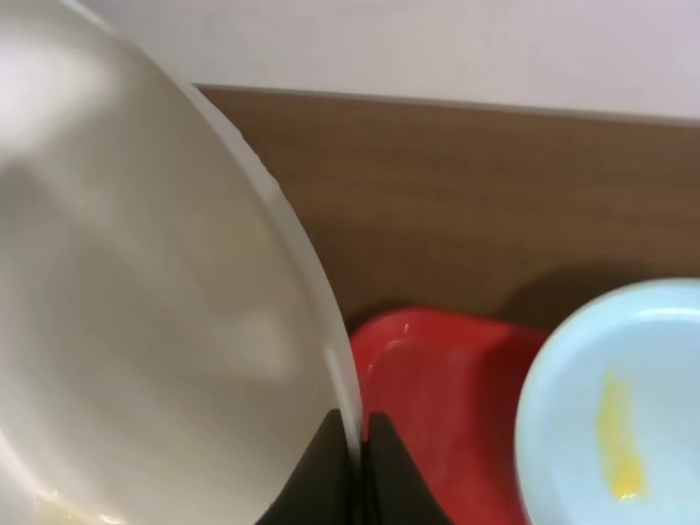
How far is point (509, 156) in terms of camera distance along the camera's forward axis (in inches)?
15.19

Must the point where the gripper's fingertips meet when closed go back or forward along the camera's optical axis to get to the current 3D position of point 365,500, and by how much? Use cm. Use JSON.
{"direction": "back", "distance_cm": 2.0}

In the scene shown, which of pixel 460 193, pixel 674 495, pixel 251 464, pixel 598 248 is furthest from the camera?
pixel 460 193

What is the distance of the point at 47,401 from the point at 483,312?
0.243 metres

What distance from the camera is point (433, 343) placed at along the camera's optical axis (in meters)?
0.290

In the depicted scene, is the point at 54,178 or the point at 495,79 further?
the point at 495,79

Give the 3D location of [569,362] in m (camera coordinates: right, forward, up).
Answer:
(0.120, 0.255, -0.054)

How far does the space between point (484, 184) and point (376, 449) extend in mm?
328

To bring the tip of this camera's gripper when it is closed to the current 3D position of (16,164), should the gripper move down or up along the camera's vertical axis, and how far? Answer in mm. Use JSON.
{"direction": "up", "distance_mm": 61}

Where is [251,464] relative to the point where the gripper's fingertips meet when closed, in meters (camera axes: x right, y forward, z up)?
(-0.026, 0.025, -0.017)

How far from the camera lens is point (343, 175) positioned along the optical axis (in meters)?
0.396

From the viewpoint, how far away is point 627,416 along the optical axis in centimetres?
24.5

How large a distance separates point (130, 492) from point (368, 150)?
0.328 metres

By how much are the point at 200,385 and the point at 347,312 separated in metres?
0.200

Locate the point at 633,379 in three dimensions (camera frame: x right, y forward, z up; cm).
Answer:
(15.3, 25.2, -6.3)

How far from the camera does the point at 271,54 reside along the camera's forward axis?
0.436 metres

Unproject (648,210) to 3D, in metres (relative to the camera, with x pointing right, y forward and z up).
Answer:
(0.217, 0.338, 0.038)

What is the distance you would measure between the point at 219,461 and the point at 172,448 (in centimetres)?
1.5

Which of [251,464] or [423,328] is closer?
[251,464]

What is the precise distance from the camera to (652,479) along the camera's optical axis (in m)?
0.231

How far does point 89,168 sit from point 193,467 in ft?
0.274

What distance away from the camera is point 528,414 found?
241 millimetres

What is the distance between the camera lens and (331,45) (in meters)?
0.414

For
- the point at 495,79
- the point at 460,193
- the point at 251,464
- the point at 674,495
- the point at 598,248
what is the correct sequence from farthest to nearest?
the point at 495,79, the point at 460,193, the point at 598,248, the point at 674,495, the point at 251,464

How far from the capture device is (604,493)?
23.1cm

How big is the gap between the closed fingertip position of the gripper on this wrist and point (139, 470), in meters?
0.075

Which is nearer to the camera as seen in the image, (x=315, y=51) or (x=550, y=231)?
(x=550, y=231)
